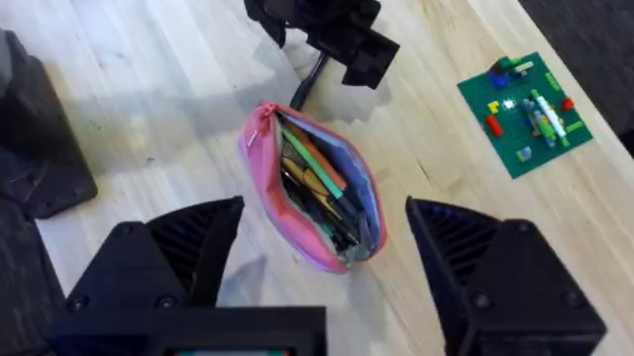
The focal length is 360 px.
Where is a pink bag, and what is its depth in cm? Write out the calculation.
Location: (261, 137)
Opposite edges: (264, 101), (358, 259)
Size in the image = sqrt((358 - 264)^2 + (259 - 101)^2) = 184 px
True size: about 20.9 cm
Depth = focal length * true size / size in the image = 360 * 20.9 / 184 = 40.9 cm
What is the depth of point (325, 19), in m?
0.345
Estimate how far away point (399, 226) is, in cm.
47.3
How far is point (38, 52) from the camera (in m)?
0.463
